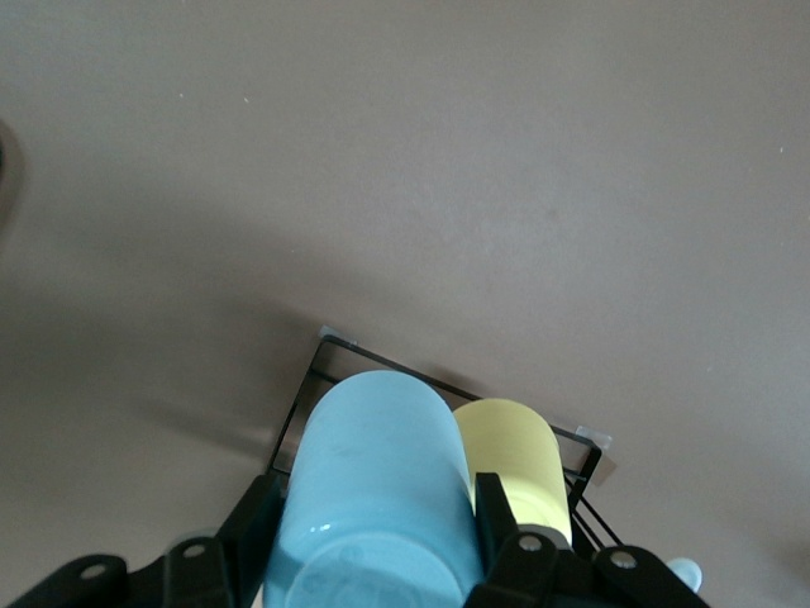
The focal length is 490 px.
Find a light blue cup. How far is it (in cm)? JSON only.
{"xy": [377, 526], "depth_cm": 11.1}
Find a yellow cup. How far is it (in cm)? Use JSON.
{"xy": [508, 437], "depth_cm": 25.2}
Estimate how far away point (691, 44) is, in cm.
33.9
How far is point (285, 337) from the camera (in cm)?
34.5
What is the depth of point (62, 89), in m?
0.30
